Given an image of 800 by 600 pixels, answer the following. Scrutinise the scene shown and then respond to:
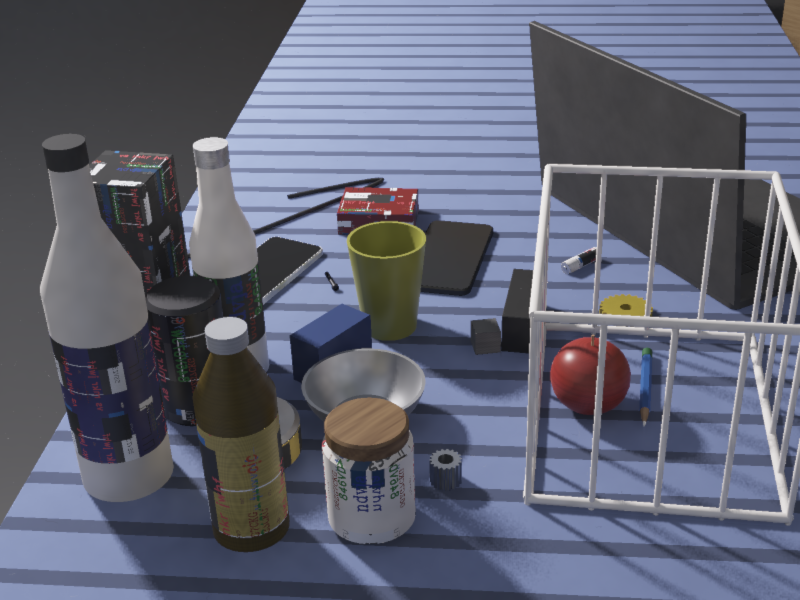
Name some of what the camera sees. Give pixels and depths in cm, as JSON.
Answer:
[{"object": "battery", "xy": [579, 261], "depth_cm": 123.2}, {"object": "cup", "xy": [388, 276], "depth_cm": 108.1}]

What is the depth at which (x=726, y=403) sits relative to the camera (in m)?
1.022

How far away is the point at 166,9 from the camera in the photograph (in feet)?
14.132

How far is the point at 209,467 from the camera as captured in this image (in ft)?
2.769

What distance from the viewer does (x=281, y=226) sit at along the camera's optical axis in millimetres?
1353

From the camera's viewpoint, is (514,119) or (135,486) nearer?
(135,486)

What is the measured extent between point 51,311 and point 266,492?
0.210m

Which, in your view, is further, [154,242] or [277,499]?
[154,242]

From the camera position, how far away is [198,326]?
964 mm

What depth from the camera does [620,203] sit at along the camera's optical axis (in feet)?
4.155

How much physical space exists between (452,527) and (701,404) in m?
0.277

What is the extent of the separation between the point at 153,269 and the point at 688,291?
55.0cm

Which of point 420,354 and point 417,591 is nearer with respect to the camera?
point 417,591

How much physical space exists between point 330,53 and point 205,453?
3.875 feet

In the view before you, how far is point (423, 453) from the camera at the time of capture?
38.33 inches

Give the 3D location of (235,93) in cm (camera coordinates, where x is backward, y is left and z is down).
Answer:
(-350.0, 50.6, -63.5)

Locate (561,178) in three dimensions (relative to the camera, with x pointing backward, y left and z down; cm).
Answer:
(-136.1, -19.3, -14.5)

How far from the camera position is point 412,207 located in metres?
1.321
